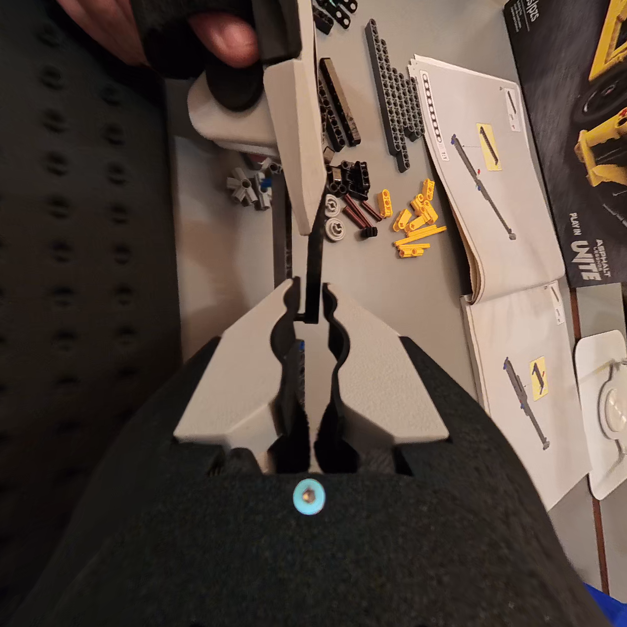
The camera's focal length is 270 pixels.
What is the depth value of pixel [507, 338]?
302 mm
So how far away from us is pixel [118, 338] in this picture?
138 mm
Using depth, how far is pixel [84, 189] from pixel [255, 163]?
102 mm
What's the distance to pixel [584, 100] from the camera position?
311 mm
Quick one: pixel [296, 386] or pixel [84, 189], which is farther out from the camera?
pixel [296, 386]
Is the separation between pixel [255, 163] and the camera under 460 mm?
yep
